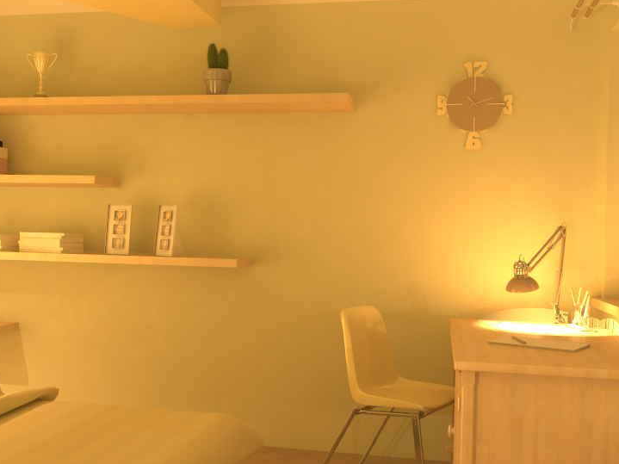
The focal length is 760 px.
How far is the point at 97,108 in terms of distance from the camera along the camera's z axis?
393 centimetres

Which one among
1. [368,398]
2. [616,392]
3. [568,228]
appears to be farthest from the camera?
[568,228]

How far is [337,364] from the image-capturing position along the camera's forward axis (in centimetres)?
390

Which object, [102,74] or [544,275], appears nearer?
[544,275]

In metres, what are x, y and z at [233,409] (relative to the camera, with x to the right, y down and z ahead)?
(-0.40, 0.93, 3.99)

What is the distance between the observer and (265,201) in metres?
3.98

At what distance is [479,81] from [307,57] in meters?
0.87

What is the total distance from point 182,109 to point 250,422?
1665 millimetres

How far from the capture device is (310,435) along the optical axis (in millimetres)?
3914

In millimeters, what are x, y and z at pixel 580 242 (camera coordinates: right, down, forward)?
(1296, 50, 3714)

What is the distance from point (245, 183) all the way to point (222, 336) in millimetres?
811

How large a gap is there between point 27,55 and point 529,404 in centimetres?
315

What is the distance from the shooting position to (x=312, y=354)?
3.92 meters

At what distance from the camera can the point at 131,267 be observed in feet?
13.4

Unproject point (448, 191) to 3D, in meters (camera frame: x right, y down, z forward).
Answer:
(0.69, -0.20, 3.82)

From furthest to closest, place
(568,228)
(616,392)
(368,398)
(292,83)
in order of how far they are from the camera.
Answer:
(292,83)
(568,228)
(368,398)
(616,392)

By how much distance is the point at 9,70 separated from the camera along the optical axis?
4.24 meters

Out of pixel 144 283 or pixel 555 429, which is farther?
pixel 144 283

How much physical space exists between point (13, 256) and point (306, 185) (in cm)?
156

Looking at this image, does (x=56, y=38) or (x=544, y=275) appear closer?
(x=544, y=275)

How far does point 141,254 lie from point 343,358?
1.21 meters

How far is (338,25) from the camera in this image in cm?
393

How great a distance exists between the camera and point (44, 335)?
164 inches
